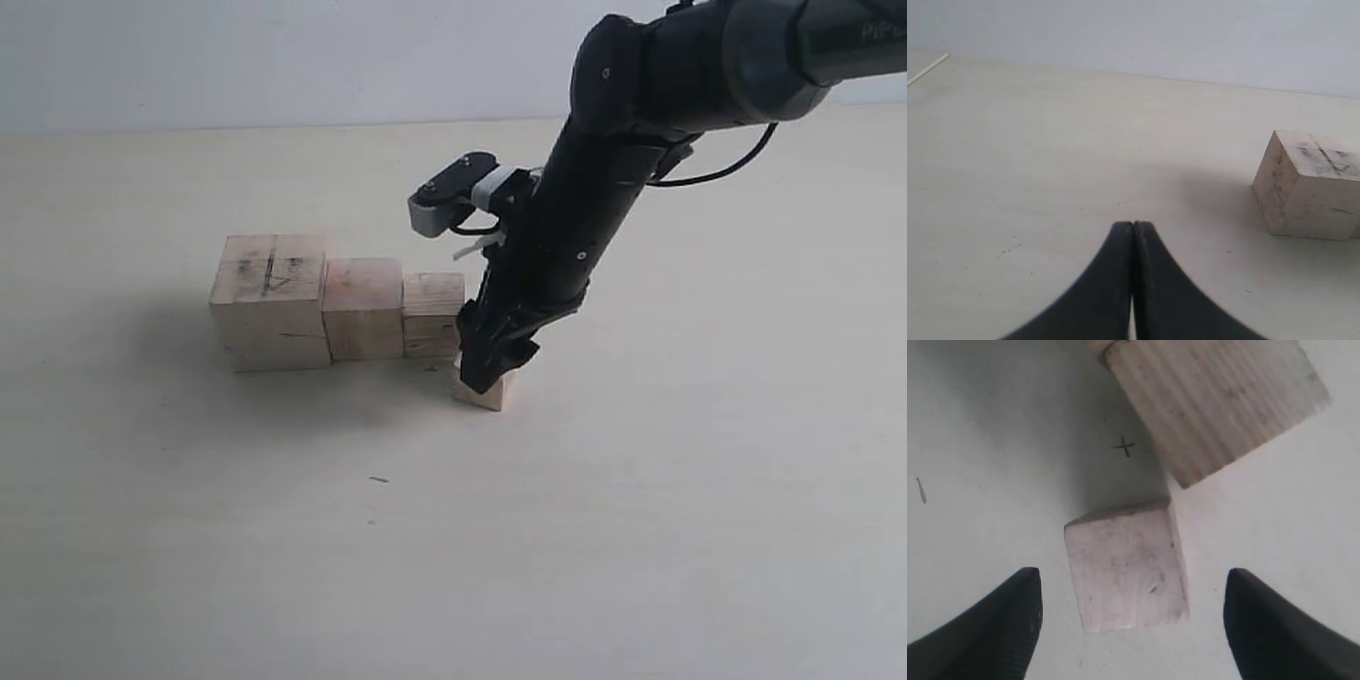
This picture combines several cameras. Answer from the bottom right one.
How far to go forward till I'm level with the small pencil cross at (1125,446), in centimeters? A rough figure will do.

about 5 cm

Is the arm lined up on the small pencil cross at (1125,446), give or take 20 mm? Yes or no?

no

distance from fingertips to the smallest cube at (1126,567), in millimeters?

about 7 mm

